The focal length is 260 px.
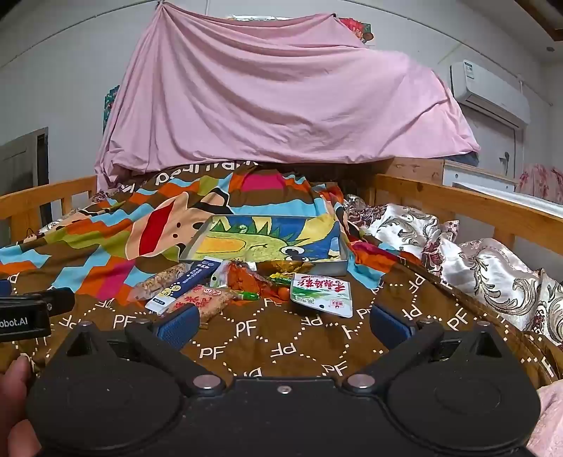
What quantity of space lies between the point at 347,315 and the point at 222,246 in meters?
0.386

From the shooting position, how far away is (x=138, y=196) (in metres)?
0.746

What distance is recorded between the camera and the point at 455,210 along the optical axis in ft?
1.686

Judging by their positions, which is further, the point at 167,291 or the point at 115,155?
the point at 115,155

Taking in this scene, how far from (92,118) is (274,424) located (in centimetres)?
165.0

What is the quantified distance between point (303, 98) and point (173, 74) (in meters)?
0.638

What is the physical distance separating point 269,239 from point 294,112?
19.88 inches

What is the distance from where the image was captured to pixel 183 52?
92.3 cm

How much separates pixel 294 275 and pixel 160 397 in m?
0.415

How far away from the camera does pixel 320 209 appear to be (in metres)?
0.793

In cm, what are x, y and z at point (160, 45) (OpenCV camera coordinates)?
(-62.1, -98.3, 92.9)

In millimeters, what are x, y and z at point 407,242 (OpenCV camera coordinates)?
(268, 0, 531)

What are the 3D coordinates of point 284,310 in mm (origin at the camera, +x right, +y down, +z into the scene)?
(-1, 105, 394)

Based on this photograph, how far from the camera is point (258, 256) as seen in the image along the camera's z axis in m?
0.607

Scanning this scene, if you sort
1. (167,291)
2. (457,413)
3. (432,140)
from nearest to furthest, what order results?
(457,413) < (167,291) < (432,140)

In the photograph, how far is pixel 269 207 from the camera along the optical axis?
0.798m

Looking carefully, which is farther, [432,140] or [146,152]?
[146,152]

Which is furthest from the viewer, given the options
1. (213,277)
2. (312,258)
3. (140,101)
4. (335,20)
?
(335,20)

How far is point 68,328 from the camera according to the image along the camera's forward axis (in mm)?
272

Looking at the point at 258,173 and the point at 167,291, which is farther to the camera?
the point at 258,173

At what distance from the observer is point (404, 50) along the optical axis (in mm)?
1149

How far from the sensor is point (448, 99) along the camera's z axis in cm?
81.2

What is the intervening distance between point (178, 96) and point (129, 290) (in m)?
0.936
